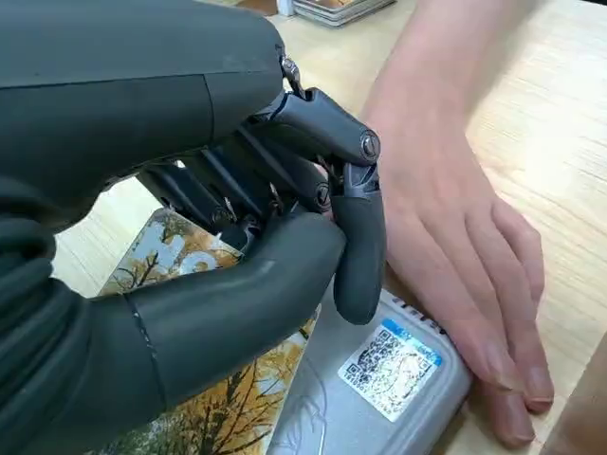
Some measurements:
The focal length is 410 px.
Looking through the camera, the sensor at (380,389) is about 0.113 metres away.
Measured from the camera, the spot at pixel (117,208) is 0.226 metres away.
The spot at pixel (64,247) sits 0.210 metres from the camera.
